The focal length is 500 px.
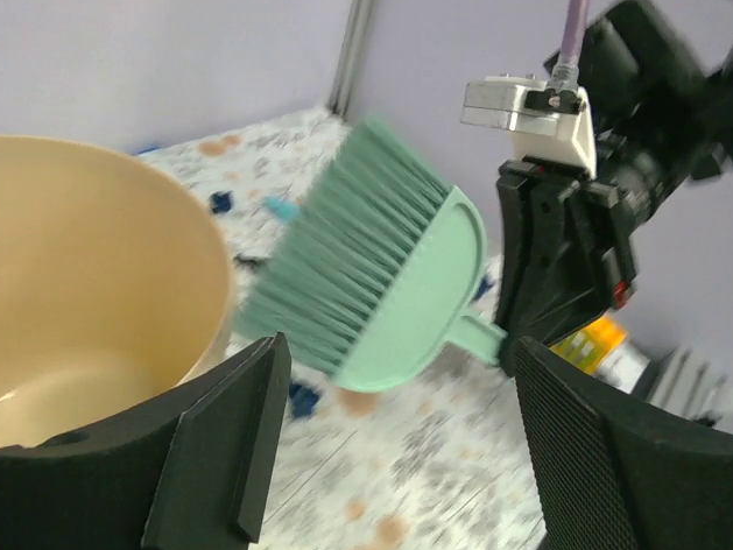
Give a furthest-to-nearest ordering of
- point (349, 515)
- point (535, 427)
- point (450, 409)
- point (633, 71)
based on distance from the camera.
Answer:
point (450, 409) > point (349, 515) > point (633, 71) > point (535, 427)

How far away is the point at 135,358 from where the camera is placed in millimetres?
450

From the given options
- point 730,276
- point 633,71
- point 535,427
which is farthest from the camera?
point 730,276

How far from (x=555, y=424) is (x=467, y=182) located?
2.608 ft

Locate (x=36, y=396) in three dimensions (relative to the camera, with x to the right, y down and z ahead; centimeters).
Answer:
(-26.0, 9.7, 41.4)

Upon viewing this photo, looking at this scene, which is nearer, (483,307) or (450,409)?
(450,409)

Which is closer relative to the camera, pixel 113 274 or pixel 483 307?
pixel 113 274

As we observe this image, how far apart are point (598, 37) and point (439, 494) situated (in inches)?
16.57

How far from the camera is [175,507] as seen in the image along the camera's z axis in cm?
7.9

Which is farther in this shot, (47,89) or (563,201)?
(47,89)

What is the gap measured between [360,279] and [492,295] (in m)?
0.491

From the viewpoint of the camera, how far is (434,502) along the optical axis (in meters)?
0.486

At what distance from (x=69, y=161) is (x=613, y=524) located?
371 mm

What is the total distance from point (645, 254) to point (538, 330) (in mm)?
508

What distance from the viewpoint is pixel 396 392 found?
0.563 m

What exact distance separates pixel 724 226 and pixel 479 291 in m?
0.334

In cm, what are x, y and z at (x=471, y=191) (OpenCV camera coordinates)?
(18.5, -14.6, 86.8)

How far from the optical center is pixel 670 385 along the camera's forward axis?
67.0 cm

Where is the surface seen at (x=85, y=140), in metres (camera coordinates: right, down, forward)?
(-0.356, -0.171, 0.666)

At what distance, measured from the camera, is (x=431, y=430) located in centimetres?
53.9

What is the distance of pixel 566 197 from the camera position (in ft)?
0.858

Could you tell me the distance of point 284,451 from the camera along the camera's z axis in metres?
0.488

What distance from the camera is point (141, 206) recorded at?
355 mm
